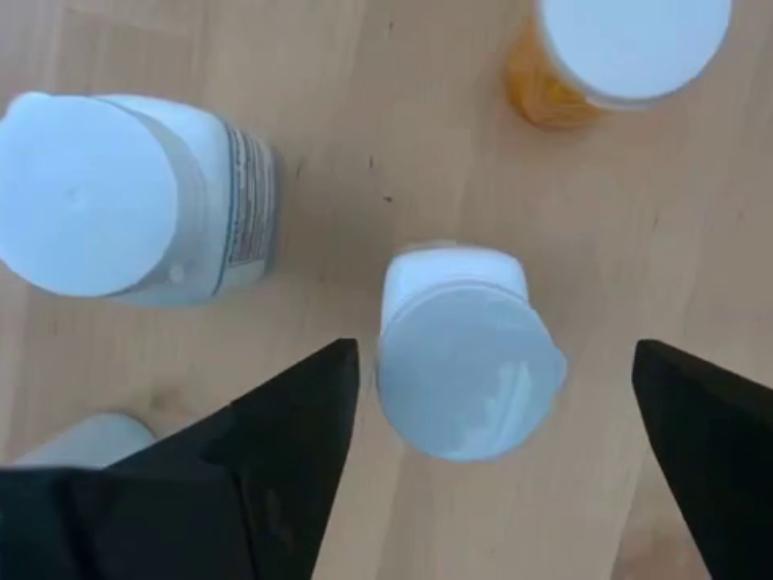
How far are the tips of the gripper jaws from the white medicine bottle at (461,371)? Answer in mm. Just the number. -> 8
